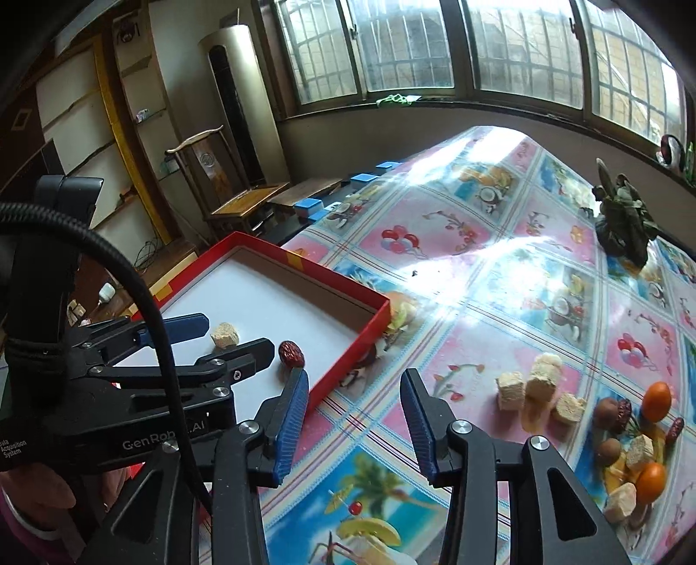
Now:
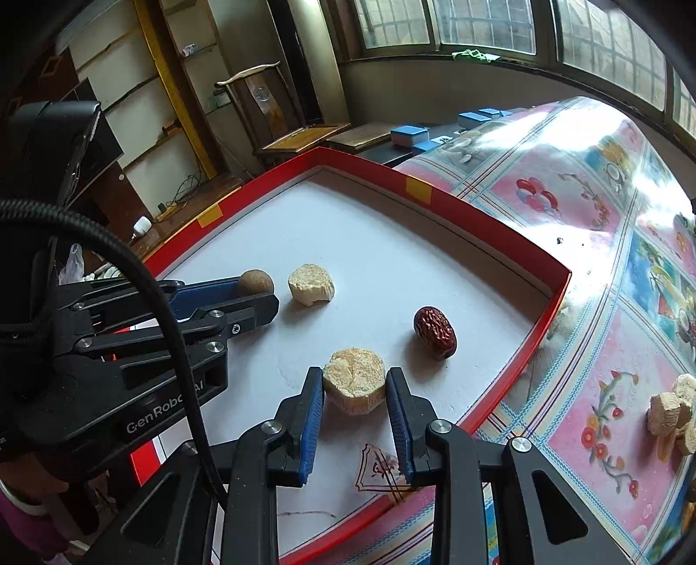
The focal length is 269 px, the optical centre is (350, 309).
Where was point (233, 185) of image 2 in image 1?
[187, 251]
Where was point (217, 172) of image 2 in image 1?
[172, 238]
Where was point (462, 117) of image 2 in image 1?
[353, 180]
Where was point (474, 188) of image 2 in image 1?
[345, 247]
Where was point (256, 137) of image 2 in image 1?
[205, 203]
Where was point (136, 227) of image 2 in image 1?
[101, 293]
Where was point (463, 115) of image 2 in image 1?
[354, 178]
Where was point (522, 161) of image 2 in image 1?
[390, 213]
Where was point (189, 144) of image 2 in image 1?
[144, 211]
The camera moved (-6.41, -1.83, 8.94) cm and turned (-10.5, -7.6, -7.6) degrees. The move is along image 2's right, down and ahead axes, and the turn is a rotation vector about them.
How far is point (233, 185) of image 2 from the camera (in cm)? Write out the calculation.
Match in image 1: (187, 251)
Lens distortion: too large to triangulate
Depth by eye ≈ 141.4 cm
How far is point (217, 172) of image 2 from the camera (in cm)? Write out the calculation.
Match in image 1: (172, 238)
Lens distortion: too large to triangulate
Depth by eye ≈ 155.7 cm
